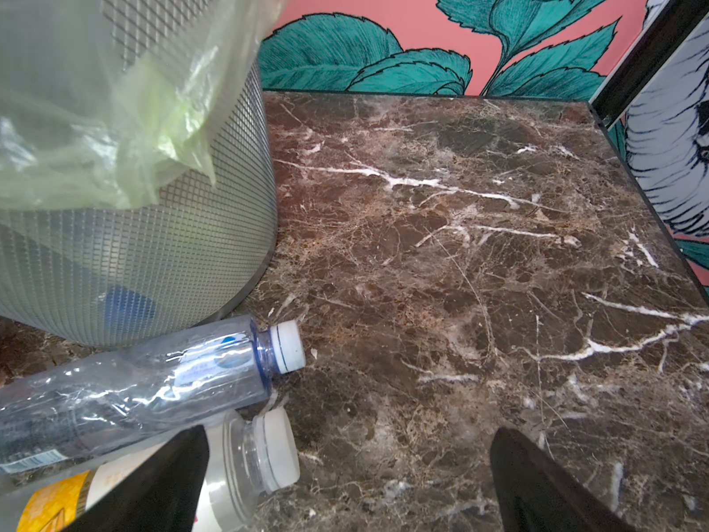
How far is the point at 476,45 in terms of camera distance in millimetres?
403

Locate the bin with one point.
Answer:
[109, 253]

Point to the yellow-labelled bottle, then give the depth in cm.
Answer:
(248, 455), 15.7 cm

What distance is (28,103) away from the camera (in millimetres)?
72

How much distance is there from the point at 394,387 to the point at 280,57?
0.411 metres

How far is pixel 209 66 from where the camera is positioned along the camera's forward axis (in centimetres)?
10.8

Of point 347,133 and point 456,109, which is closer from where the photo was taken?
point 347,133

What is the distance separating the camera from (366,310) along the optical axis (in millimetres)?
256

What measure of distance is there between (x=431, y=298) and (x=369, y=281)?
5.6 cm

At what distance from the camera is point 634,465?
213mm

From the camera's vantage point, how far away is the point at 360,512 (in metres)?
0.189

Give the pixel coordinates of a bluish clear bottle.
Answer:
(123, 391)

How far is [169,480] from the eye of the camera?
0.239 ft

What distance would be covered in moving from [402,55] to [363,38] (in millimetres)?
57

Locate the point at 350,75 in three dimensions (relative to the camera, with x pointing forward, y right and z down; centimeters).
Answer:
(42.6, -0.7, -24.9)

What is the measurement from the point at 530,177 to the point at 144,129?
1.218 ft

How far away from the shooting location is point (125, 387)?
0.167 m

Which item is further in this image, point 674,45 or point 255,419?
point 674,45

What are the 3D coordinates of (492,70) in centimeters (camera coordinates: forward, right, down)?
(42.9, 19.2, -25.4)

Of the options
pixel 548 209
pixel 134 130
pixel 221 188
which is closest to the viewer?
pixel 134 130
